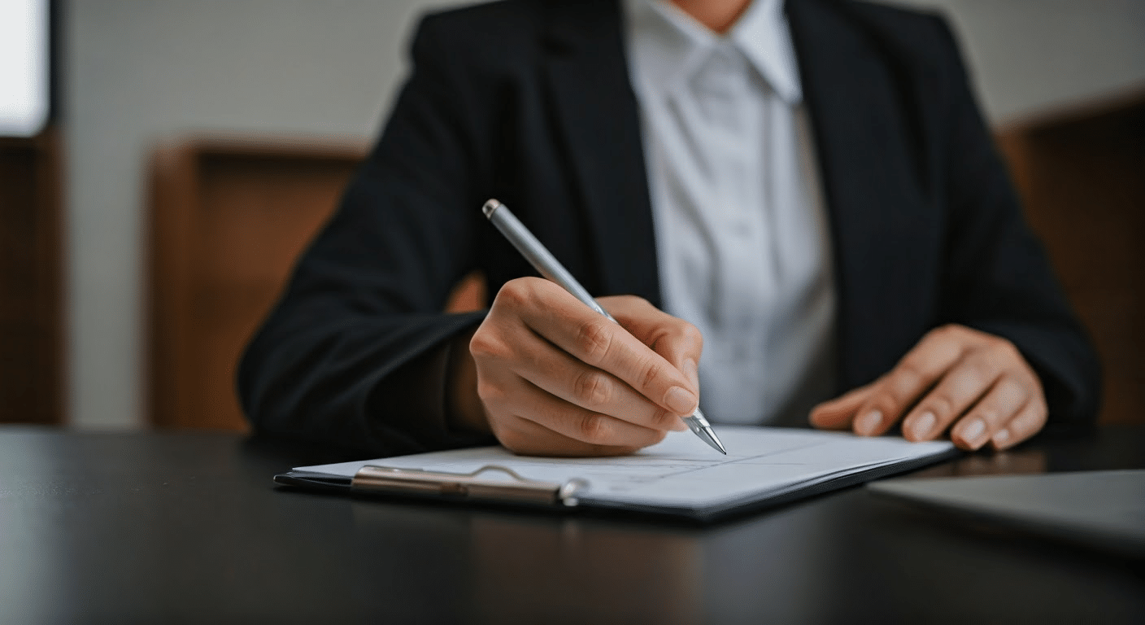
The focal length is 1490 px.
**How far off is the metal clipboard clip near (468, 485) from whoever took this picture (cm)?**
59.8 cm

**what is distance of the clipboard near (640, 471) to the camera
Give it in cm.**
64.3 cm

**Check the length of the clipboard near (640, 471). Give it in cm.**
28.7 cm

